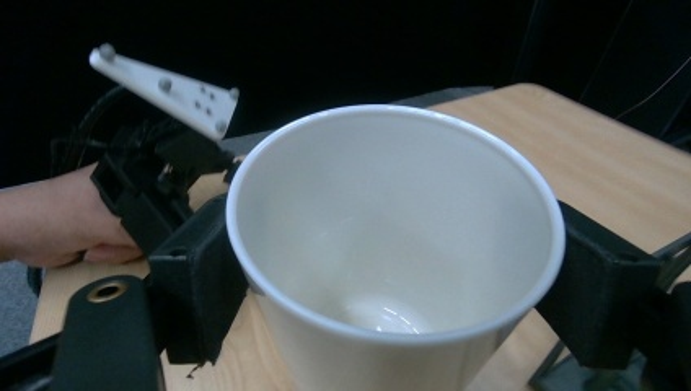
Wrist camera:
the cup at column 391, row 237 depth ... 4.8 inches
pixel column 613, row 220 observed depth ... 12.0 inches
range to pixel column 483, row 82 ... 50.8 inches
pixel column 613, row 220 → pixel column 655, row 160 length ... 5.0 inches
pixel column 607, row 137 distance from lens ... 15.8 inches
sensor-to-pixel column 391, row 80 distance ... 42.2 inches
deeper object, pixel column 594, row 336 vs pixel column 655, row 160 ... pixel column 655, row 160
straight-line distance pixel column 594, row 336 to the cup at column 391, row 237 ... 2.5 inches
